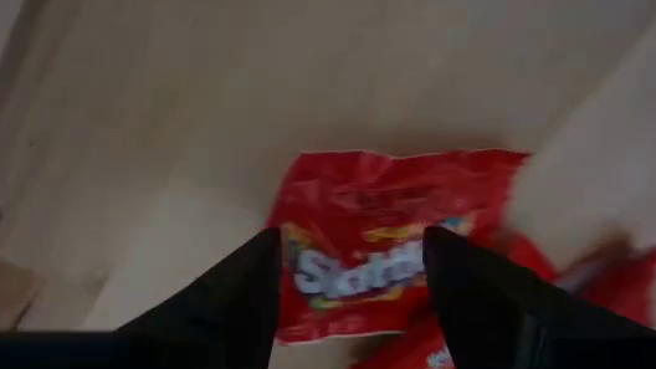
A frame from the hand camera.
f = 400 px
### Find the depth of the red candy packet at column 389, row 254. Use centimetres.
12.4

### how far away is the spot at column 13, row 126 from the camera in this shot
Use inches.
4.0

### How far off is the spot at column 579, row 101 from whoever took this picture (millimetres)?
134

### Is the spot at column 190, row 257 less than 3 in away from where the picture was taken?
no

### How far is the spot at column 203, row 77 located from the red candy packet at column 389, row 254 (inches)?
2.9

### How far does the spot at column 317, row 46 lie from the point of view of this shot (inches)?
4.3

